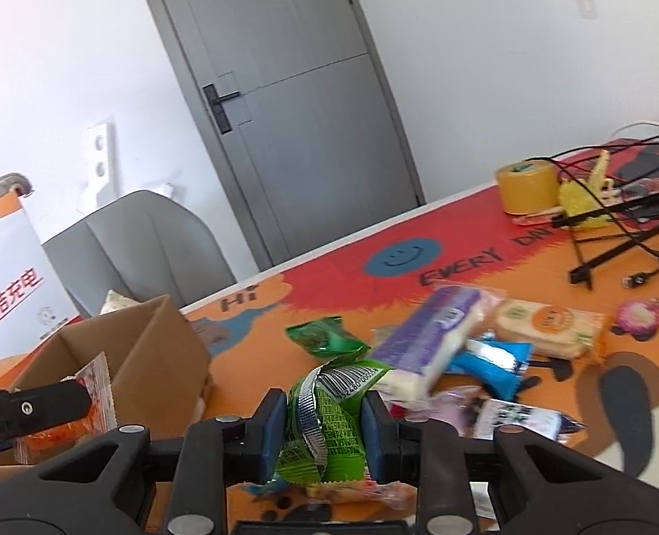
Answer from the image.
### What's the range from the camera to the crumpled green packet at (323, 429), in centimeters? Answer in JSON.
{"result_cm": 12.2}

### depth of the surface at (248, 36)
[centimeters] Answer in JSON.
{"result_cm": 172.1}

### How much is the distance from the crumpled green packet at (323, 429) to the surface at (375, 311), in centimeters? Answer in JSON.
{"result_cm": 30.9}

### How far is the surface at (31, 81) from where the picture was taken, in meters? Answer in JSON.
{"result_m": 1.540}

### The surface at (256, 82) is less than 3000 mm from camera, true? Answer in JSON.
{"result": true}

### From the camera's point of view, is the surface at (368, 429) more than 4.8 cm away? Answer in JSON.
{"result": true}

